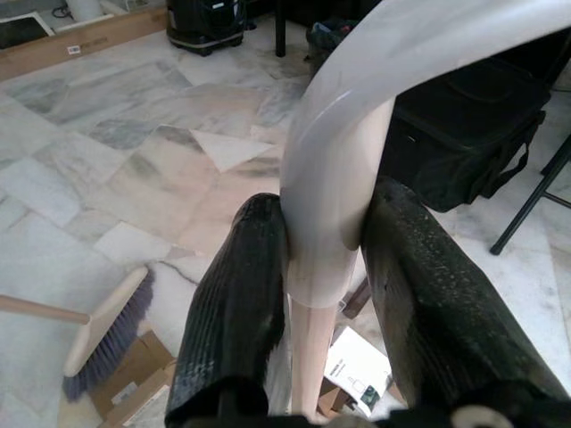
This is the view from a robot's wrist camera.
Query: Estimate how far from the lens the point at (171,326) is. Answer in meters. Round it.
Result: 0.77 meters
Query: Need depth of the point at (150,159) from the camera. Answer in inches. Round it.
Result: 44 inches
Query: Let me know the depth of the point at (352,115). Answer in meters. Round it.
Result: 0.06 meters
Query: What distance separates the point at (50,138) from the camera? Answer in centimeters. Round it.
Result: 117 centimeters
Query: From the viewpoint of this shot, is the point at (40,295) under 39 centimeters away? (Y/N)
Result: N
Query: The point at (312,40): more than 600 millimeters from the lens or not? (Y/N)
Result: Y
